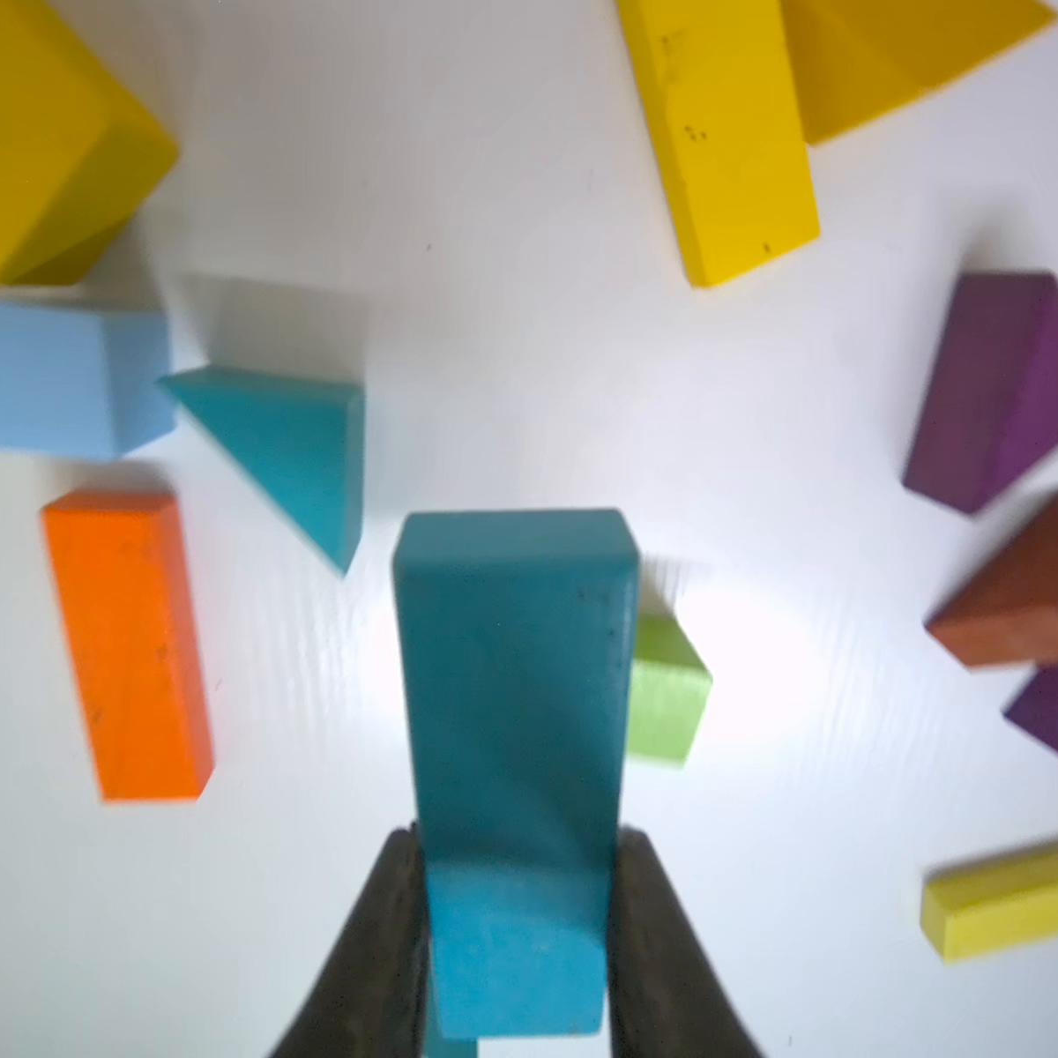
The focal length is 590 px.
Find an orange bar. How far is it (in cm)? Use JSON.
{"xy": [117, 548], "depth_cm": 15.4}
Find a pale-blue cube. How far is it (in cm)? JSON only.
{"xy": [58, 368], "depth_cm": 12.4}
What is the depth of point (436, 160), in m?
0.143
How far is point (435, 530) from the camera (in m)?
0.075
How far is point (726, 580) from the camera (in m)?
0.188
